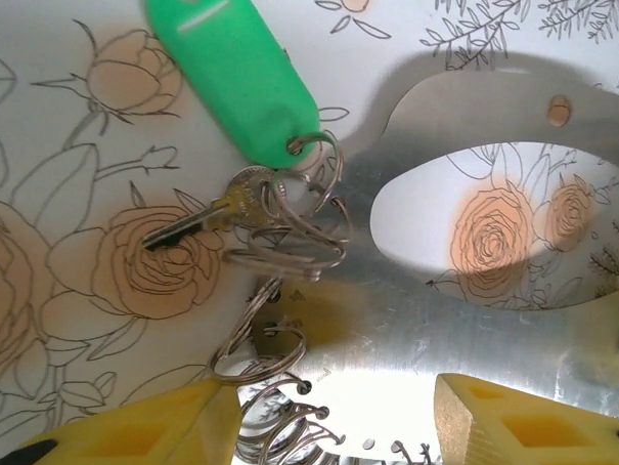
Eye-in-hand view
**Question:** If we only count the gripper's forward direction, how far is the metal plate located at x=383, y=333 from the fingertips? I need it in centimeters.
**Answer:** about 2.5 cm

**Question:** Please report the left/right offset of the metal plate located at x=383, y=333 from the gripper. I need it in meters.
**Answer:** right: 0.015 m

